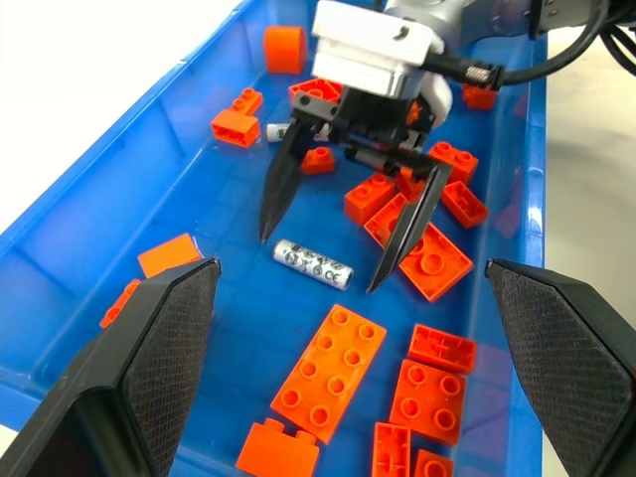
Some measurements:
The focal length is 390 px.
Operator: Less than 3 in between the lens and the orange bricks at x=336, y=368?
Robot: No.
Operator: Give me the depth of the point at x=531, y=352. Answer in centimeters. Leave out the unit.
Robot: 8.1
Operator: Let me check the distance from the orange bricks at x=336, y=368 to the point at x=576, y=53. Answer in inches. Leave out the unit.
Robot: 6.3
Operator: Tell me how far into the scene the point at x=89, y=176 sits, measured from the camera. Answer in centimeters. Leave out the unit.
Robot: 19.5
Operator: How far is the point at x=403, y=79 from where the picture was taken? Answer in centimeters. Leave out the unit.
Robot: 15.0
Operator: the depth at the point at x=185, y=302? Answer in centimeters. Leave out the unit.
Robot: 7.8
